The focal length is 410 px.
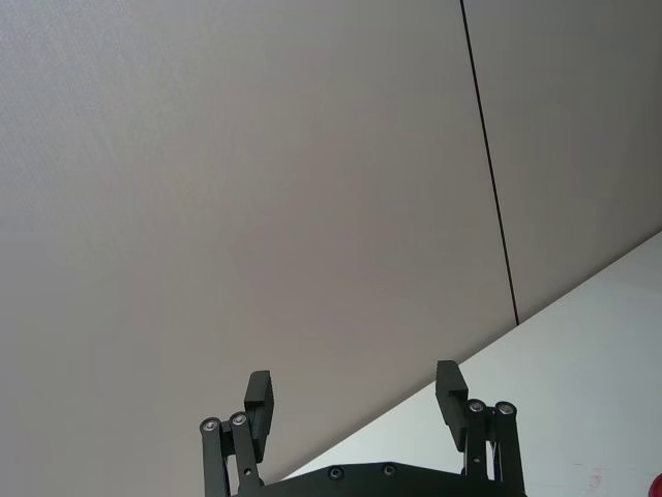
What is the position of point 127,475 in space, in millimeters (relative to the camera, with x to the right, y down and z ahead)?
(-175, 199, 344)

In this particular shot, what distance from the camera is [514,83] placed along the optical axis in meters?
0.47

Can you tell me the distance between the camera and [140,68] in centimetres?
30.7

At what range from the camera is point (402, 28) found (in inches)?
15.63

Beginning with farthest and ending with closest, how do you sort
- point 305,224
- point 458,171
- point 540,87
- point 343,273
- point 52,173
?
1. point 540,87
2. point 458,171
3. point 343,273
4. point 305,224
5. point 52,173

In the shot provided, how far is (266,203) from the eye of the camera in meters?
0.36

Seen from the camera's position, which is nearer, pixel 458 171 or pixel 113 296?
pixel 113 296

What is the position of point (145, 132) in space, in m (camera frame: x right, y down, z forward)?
(-0.145, -0.086, 0.315)

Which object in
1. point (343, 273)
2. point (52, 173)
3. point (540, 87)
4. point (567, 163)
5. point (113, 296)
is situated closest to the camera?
point (52, 173)

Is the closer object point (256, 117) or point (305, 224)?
point (256, 117)

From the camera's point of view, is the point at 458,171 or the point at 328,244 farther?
the point at 458,171

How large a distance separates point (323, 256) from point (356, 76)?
0.569ft

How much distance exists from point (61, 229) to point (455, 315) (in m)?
0.40

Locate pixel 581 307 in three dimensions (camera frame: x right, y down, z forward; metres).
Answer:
(0.319, 0.083, 0.518)

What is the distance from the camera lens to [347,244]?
406 mm

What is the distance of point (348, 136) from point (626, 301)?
0.41 m

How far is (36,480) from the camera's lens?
315 mm

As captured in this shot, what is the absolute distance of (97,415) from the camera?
0.33 meters

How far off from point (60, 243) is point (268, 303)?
172mm

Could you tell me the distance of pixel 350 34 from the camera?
375 millimetres

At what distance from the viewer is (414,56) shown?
16.03 inches

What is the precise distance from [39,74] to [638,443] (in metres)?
0.54

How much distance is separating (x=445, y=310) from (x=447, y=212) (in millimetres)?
113
